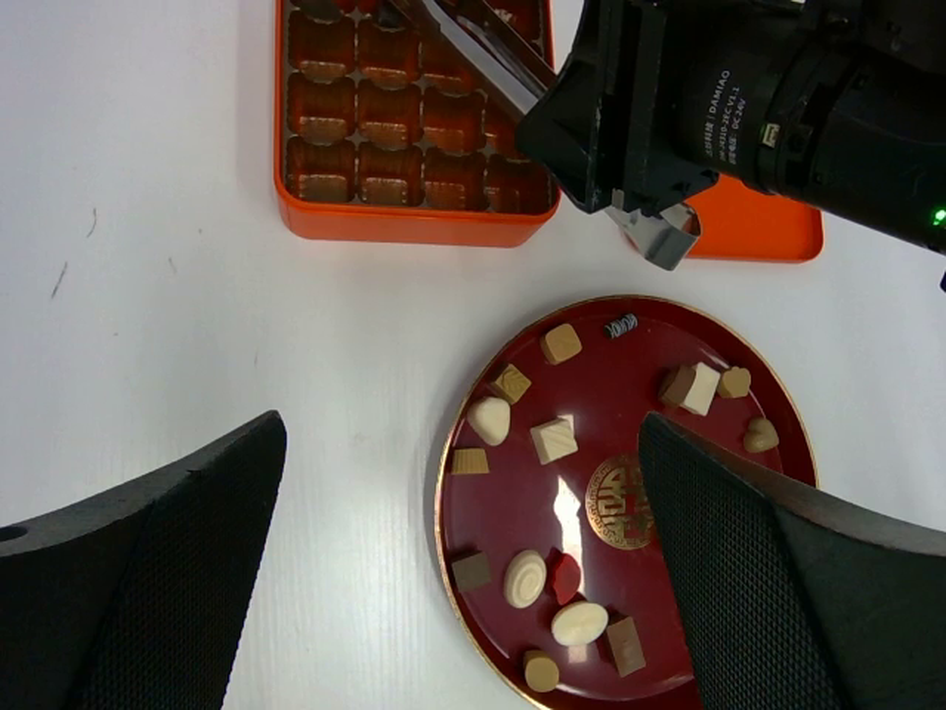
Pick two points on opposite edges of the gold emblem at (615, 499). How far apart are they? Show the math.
Physical size ≈ 6.6 cm
Edges: (606, 461), (628, 548)
Size in pixels = sqrt((628 - 606)^2 + (548 - 461)^2) = 90 px
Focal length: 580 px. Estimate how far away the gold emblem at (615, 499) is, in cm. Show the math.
Distance from the camera = focal length * physical size / size in pixels = 580 * 6.6 / 90 = 42.5 cm
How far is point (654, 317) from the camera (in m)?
0.447
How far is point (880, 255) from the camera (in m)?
0.523
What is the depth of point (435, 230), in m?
0.389
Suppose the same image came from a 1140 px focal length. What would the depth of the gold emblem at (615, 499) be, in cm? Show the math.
Distance from the camera = focal length * physical size / size in pixels = 1140 * 6.6 / 90 = 83.6 cm
